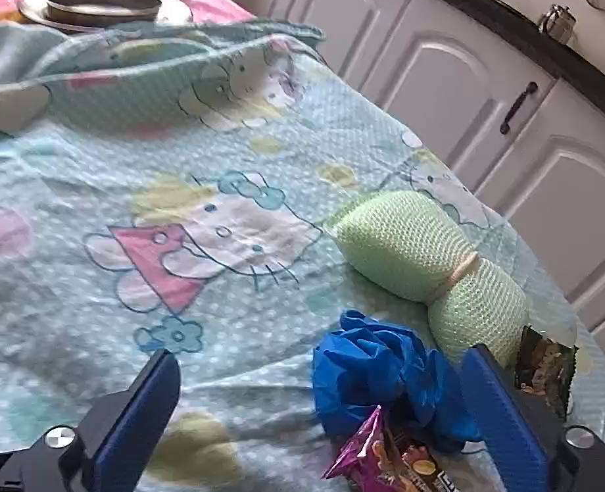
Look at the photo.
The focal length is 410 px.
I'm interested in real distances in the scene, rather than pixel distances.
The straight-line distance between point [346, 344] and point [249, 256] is 7 cm.
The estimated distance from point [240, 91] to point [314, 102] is 7 cm.
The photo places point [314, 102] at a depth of 35 cm.
